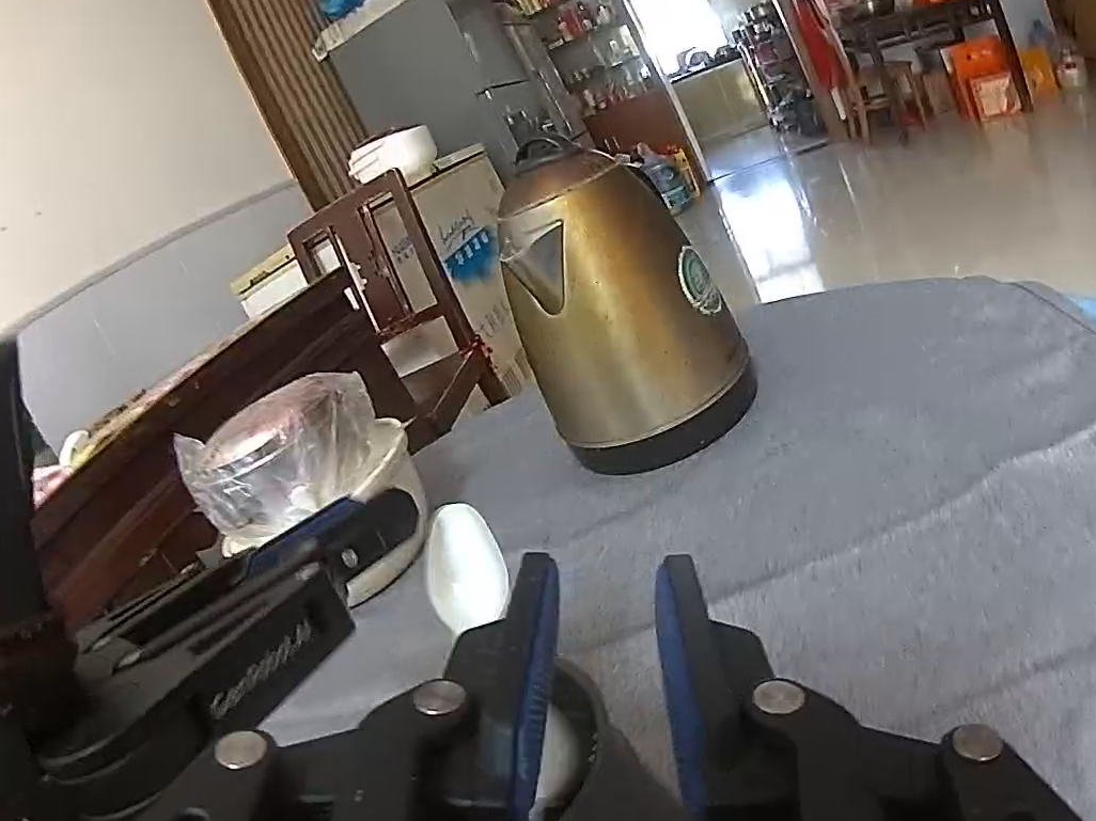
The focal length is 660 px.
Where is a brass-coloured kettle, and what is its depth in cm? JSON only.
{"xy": [632, 342], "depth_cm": 42.1}
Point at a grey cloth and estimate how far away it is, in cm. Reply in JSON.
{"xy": [965, 505], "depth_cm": 28.9}
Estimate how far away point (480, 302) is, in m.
2.079
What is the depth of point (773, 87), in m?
4.181
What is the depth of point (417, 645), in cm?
39.1
